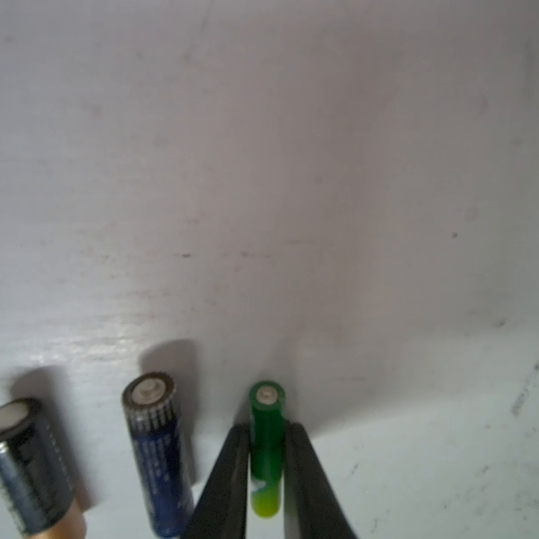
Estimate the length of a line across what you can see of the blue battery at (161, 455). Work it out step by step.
Real size ~ 1.2 cm
Endpoints: (135, 459), (182, 452)
Apparent size = sqrt((182 - 135)**2 + (459 - 452)**2) = 48 px
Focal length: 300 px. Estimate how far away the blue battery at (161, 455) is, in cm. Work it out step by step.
Distance = focal length * real size / apparent size = 300 * 1.2 / 48 = 7.5 cm
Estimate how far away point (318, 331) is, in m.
0.083
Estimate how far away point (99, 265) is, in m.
0.069
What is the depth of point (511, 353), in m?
0.092
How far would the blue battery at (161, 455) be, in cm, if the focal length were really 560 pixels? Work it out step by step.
Distance = focal length * real size / apparent size = 560 * 1.2 / 48 = 14.0 cm
